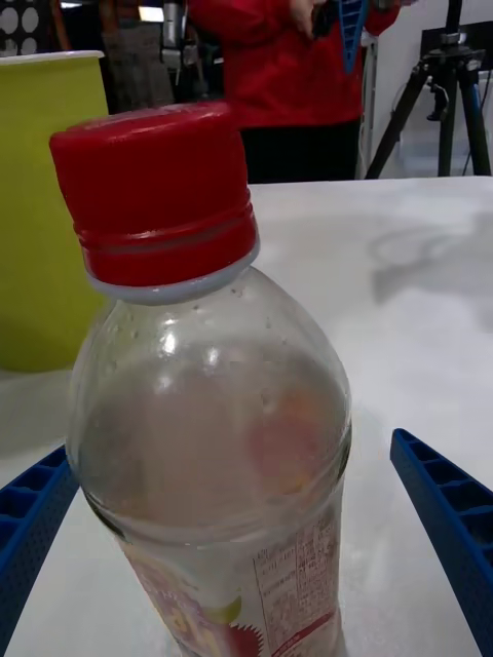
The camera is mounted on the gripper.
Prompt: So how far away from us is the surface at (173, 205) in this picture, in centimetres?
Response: Around 6.0 centimetres.

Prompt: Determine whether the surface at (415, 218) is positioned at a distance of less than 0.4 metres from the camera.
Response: No.

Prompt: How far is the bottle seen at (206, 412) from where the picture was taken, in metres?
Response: 0.073 metres from the camera.

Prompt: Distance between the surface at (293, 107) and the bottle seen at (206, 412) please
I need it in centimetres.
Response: Estimated: 101.0 centimetres.

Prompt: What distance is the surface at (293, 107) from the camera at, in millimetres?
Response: I'd estimate 925 millimetres.

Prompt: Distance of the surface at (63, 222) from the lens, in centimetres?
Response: Maybe 30.0 centimetres.

